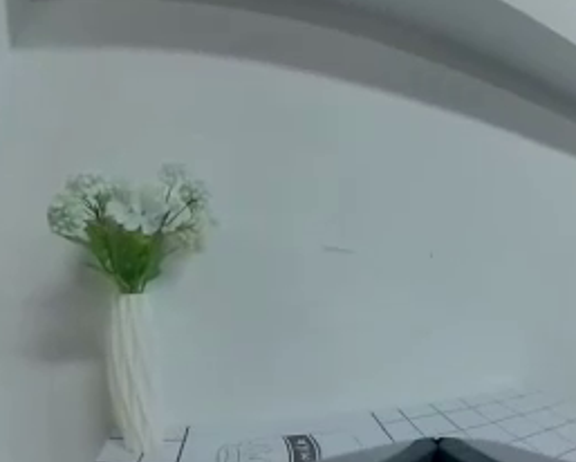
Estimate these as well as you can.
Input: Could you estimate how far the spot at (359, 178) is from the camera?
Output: 56.0 cm
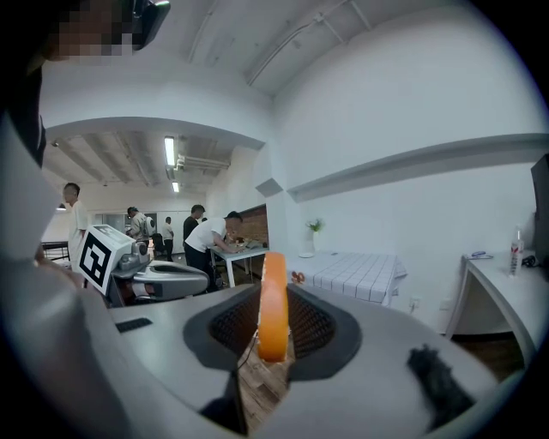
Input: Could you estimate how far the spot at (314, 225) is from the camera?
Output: 127.0 cm
